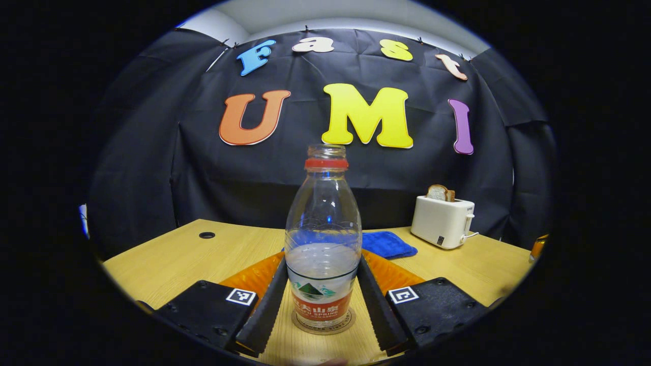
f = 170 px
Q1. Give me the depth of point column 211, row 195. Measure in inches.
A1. 22.6 in

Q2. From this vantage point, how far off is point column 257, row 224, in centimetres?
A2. 59.1 cm

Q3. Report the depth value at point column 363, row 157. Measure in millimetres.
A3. 558 mm

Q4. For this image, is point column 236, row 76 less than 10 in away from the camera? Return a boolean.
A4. false

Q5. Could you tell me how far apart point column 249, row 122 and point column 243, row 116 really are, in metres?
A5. 0.052 m

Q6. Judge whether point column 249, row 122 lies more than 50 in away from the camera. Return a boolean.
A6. false

